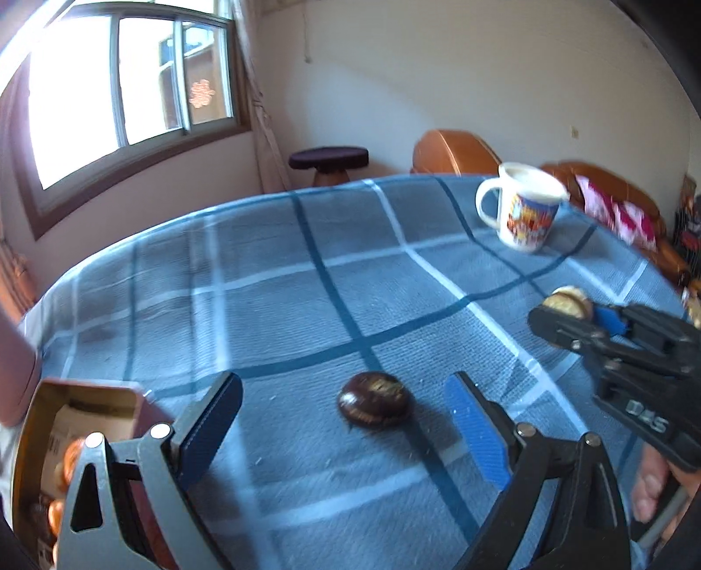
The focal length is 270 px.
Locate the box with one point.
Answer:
(94, 410)

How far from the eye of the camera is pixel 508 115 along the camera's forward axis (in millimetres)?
1550

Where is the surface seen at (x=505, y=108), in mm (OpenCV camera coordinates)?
(1380, -1621, 1517)

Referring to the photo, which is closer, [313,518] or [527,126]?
[313,518]

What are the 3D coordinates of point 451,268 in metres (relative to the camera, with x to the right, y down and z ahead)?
(0.114, -0.033, 0.264)

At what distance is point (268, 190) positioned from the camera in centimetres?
213.0

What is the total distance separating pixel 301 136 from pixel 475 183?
2.20m

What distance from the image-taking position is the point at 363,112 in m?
1.83

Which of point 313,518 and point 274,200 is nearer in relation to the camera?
point 313,518

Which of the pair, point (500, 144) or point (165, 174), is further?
point (500, 144)

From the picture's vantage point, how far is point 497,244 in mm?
305

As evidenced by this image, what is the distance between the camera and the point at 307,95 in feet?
5.85

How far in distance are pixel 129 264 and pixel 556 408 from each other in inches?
16.61

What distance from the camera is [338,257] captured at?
27.4cm

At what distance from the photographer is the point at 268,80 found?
169.4 centimetres

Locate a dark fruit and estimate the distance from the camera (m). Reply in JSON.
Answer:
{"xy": [373, 398], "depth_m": 0.135}

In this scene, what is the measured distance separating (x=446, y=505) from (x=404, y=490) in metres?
0.03

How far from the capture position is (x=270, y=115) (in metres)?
1.93

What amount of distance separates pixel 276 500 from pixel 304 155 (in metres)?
2.06
